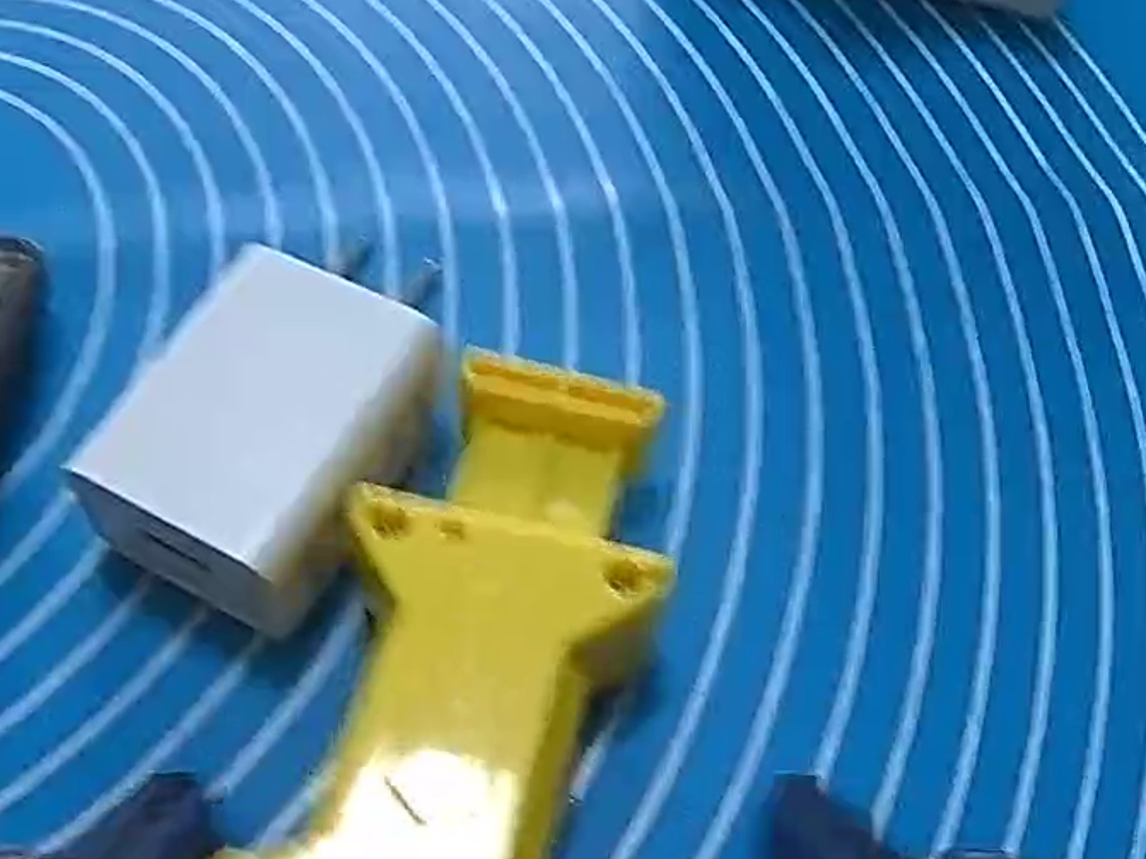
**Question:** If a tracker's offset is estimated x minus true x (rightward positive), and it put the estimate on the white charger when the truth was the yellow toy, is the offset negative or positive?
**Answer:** Negative.

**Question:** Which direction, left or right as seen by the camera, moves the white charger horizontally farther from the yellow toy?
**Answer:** Left.

